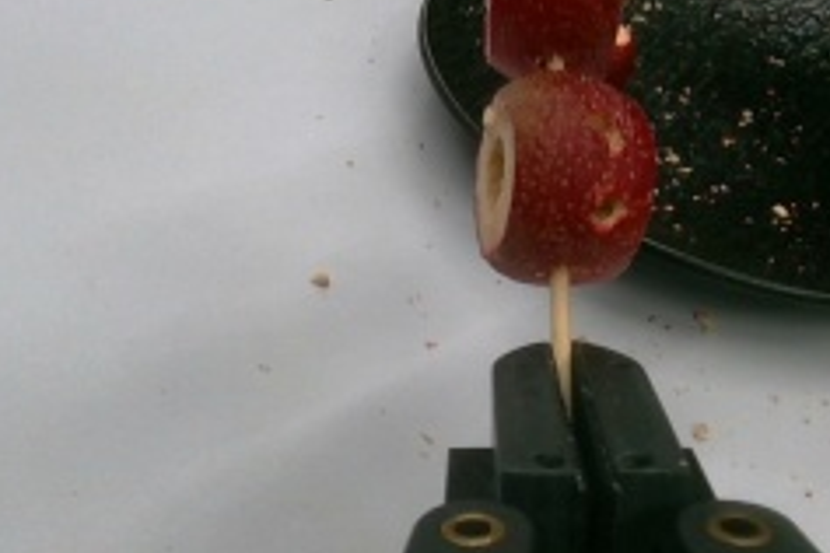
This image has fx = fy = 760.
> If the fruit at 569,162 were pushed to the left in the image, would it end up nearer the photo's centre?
Yes
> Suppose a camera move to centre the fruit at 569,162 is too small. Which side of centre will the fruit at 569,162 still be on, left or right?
Right
